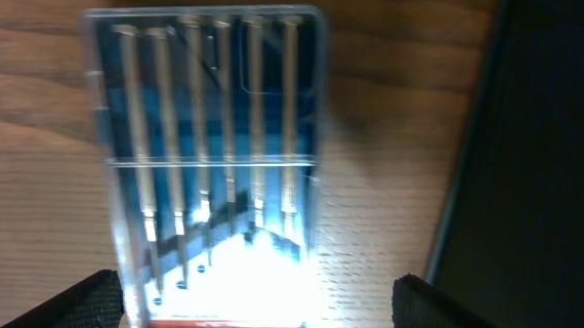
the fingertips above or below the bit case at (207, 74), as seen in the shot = Below
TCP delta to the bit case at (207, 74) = Left: 1.6 centimetres / up: 5.4 centimetres / forward: 4.0 centimetres
